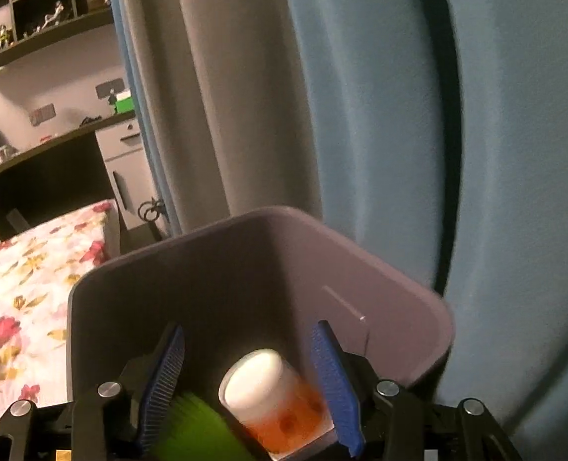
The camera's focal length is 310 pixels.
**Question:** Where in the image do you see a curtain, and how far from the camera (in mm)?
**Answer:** (x=421, y=129), 156 mm

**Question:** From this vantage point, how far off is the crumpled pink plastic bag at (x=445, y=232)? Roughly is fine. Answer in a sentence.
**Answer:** There isn't a crumpled pink plastic bag in this view.

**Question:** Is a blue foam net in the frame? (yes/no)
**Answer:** No

